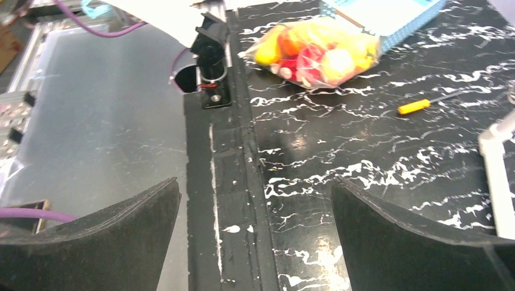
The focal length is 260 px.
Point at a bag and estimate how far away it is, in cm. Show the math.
Location: (315, 53)
Opposite edges: (267, 32), (364, 71)
Span in the image = √((364 - 267)² + (71 - 32)²) = 105 px
Real span ≈ 24.0 cm
Depth = focal length · real span / span in the image = 260 · 24.0 / 105 = 59.4 cm
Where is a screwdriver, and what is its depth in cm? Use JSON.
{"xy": [421, 104], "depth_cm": 55.7}
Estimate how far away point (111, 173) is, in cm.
54.2
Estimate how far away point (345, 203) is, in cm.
12.4
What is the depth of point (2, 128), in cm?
59.3
